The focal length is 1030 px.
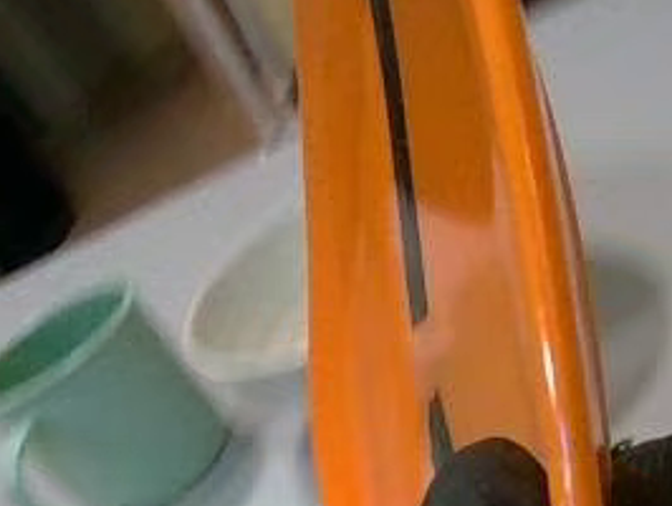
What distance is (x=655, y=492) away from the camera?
0.247 ft

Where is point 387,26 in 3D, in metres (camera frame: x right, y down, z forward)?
(0.008, -0.035, 0.164)

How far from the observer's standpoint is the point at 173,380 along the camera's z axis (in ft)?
1.50

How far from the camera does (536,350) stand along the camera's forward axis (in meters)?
0.07

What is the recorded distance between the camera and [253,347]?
0.45 m

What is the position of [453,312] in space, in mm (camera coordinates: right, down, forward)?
(18, 9, 156)

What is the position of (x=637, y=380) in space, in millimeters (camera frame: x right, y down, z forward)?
(103, 43, 338)

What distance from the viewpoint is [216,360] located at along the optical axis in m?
0.40

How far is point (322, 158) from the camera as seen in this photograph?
224 mm

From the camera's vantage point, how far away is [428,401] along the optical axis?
17.1cm

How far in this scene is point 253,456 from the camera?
43.0 cm

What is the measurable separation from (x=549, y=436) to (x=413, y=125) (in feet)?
0.32

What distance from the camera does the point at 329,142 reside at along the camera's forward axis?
0.21 m
